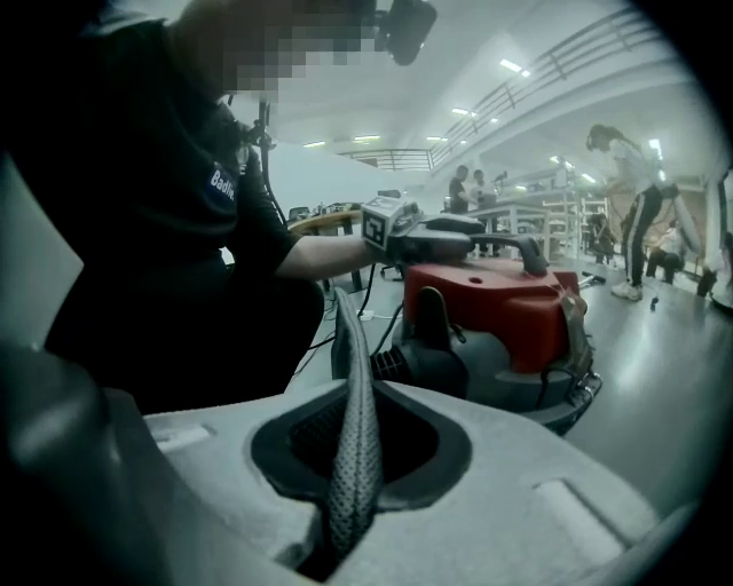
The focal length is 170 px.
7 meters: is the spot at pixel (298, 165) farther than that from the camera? no
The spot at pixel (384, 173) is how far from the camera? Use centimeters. 382.9 centimeters
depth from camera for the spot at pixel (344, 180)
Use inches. 137.6 inches
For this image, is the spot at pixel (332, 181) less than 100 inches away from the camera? no
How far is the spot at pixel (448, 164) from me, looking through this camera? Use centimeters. 405.4 centimeters
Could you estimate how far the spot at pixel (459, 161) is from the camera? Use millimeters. 3659 millimeters
